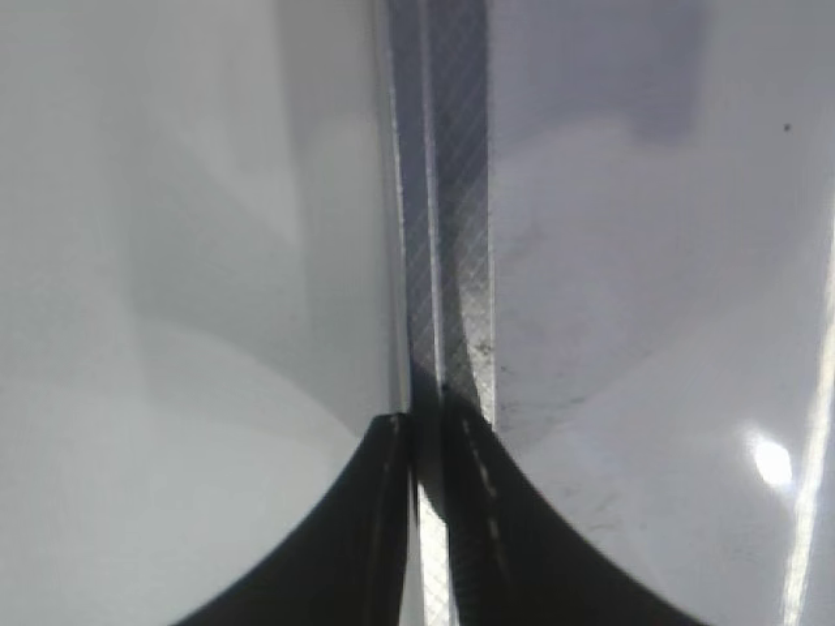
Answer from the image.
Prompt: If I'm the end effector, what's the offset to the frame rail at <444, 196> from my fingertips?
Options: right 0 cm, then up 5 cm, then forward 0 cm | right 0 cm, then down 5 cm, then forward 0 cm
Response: right 0 cm, then up 5 cm, then forward 0 cm

